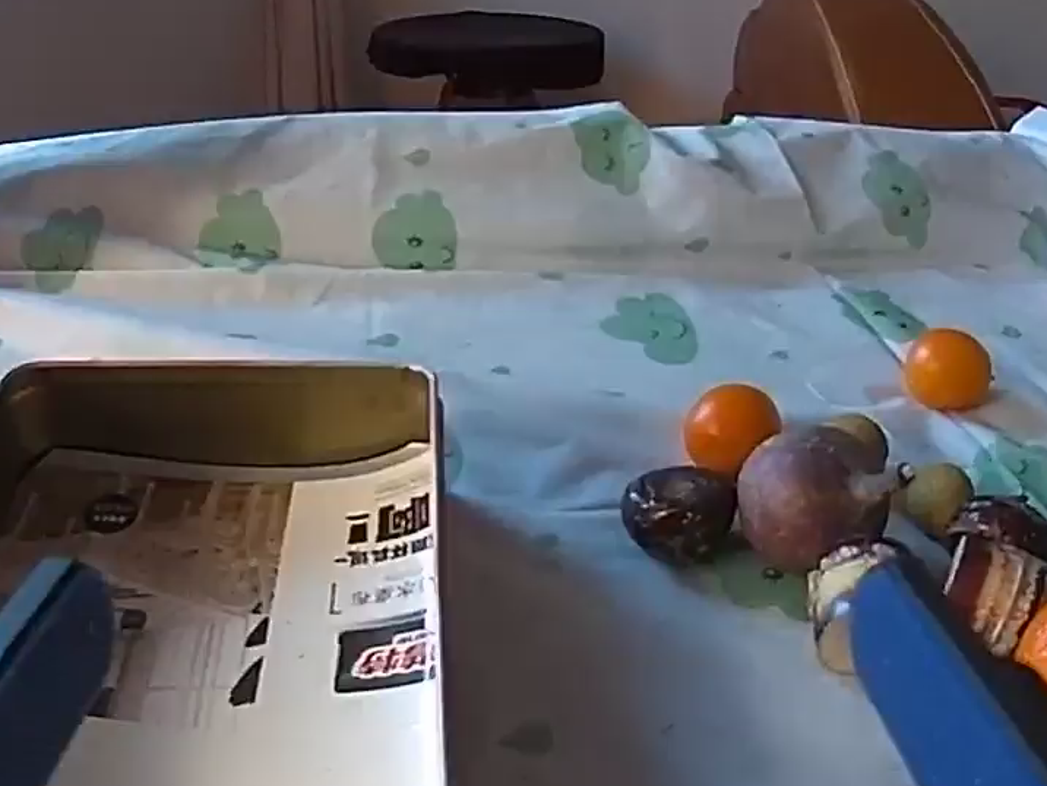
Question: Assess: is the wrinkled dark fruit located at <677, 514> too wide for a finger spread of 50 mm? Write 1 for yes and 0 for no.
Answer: 0

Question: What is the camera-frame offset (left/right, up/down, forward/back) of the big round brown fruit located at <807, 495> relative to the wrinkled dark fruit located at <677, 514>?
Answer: right 35 mm; up 8 mm; back 17 mm

